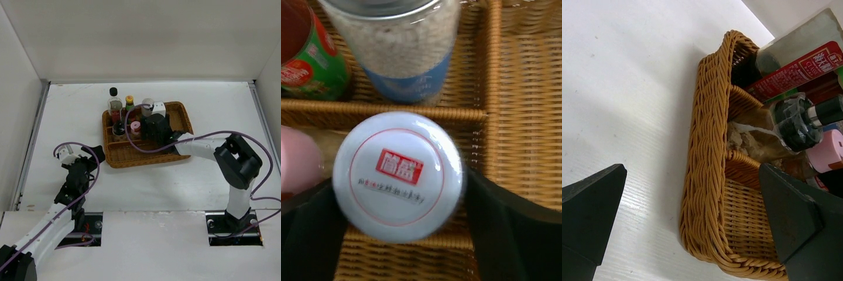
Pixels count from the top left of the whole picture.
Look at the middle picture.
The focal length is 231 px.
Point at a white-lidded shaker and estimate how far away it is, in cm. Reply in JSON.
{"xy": [397, 176], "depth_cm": 9.7}
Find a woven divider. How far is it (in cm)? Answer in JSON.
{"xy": [356, 108], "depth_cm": 16.0}
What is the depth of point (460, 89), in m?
0.208
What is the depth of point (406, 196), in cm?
9.6
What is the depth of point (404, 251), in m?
0.197
